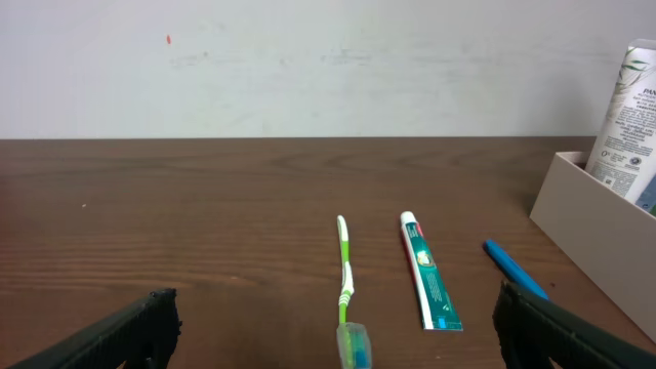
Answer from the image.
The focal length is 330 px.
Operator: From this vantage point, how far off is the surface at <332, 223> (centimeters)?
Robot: That's 40.0 centimeters.
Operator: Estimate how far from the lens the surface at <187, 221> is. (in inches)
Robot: 15.6 inches or so.
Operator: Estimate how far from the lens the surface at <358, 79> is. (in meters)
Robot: 0.568 meters from the camera.
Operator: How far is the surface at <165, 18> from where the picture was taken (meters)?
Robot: It's about 0.501 meters away.
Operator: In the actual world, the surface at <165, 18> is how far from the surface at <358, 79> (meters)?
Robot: Estimated: 0.314 meters.
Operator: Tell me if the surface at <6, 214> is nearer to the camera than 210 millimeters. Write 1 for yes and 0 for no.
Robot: 0
